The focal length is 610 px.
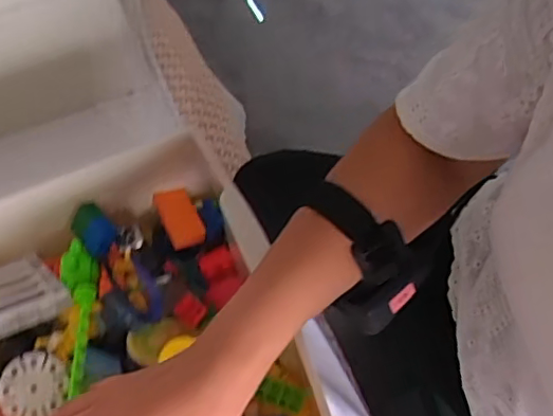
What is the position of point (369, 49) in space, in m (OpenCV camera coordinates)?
(0.211, -0.359, 1.390)

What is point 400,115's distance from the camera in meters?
0.404

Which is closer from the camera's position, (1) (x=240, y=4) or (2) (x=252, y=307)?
(2) (x=252, y=307)

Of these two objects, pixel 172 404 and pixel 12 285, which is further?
pixel 12 285

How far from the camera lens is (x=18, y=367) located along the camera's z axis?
486mm

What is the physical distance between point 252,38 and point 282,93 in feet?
0.636

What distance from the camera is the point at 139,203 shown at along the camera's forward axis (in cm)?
59.4

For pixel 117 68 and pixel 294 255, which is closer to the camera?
pixel 294 255

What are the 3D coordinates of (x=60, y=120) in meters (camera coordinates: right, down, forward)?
(-0.278, -0.113, 0.794)

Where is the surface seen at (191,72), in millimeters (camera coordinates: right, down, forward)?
(-118, -189, 861)

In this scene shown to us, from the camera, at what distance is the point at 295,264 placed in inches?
15.43

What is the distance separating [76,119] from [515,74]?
2.047 ft

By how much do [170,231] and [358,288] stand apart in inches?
8.37

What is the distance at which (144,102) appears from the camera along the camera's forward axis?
2.709 ft

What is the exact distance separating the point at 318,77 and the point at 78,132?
2.279 ft

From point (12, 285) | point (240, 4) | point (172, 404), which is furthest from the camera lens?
point (240, 4)

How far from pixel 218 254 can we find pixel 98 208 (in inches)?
4.67

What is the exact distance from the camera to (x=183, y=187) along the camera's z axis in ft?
1.975

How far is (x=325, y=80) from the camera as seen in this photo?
4.513ft

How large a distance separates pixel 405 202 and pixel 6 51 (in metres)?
0.498

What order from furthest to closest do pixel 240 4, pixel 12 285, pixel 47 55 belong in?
pixel 240 4, pixel 47 55, pixel 12 285

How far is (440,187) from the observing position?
43.2 centimetres

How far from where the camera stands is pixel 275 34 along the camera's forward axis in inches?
56.74
